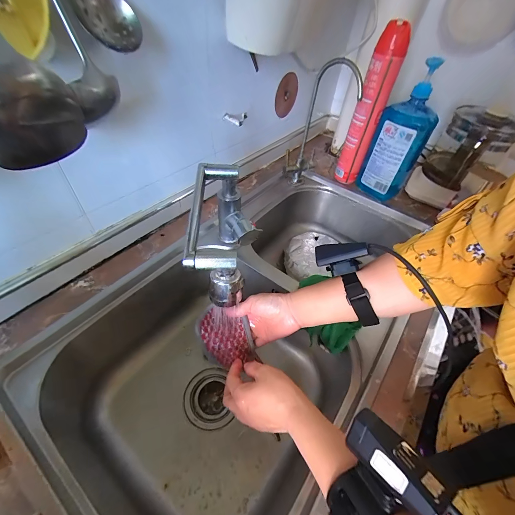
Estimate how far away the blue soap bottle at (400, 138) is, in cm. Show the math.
Endpoints: (442, 58), (368, 194)
True size ~ 36.1 cm
Apparent size = sqrt((442 - 368)**2 + (194 - 58)**2) = 155 px
Focal length ~ 260 px
Distance = focal length * true size / apparent size = 260 * 36.1 / 155 = 60.6 cm
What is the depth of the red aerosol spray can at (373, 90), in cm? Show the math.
Endpoints: (402, 19), (338, 181)
True size ~ 41.5 cm
Apparent size = sqrt((402 - 338)**2 + (181 - 19)**2) = 174 px
Distance = focal length * true size / apparent size = 260 * 41.5 / 174 = 62.0 cm
